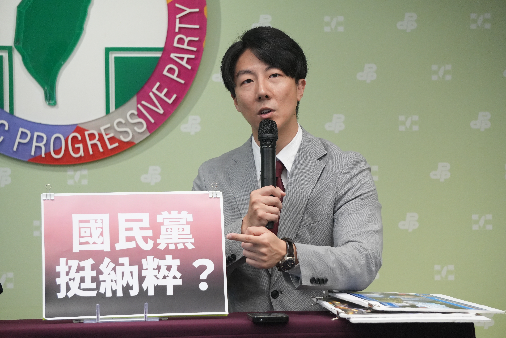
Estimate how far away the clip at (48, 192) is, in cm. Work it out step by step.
Endpoints: (48, 184), (48, 200)
Physical size ≈ 3.7 cm
Size in pixels = 200 − 184 = 16 px
Focal length ≈ 2150 px
Distance from the camera = focal length × physical size / size in pixels = 2150 × 3.7 / 16 = 497.2 cm
